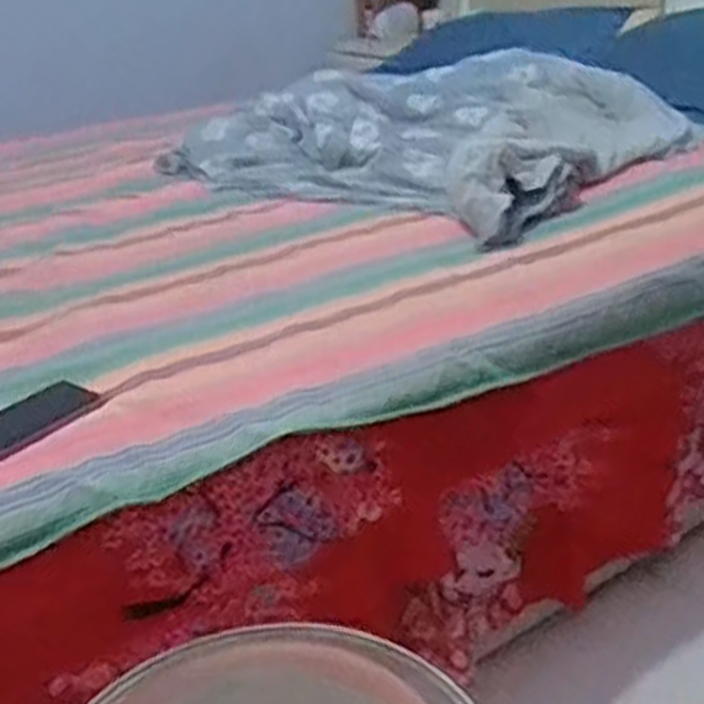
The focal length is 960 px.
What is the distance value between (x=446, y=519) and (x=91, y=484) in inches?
17.60

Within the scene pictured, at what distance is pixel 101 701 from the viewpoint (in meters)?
0.742

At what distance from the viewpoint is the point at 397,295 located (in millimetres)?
1227

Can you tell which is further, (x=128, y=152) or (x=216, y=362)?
(x=128, y=152)

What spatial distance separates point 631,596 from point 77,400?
851mm

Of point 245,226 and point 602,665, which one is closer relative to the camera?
point 602,665

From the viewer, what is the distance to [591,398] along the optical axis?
1257 mm

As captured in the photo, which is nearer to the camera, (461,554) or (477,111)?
(461,554)

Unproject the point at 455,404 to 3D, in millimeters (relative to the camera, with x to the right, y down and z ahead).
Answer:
(120, 61, 1116)

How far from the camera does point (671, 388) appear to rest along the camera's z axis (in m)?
1.344

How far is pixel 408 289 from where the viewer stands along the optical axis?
48.79 inches

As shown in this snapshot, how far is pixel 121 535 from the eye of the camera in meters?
0.923

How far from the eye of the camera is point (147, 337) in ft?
3.887

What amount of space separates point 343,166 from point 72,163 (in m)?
0.820

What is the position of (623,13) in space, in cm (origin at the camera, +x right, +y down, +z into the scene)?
(70.5, -88.0, 247.5)

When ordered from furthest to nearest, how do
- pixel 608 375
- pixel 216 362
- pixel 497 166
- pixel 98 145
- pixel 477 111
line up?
pixel 98 145 → pixel 477 111 → pixel 497 166 → pixel 608 375 → pixel 216 362

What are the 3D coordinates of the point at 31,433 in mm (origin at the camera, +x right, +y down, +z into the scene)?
(-331, 84, 1002)

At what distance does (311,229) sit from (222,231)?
0.150 metres

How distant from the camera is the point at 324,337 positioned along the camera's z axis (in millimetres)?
1151

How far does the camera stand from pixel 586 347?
4.014 feet

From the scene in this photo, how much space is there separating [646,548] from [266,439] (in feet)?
2.284

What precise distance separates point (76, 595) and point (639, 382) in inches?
30.65

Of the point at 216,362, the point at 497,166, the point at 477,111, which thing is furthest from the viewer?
the point at 477,111
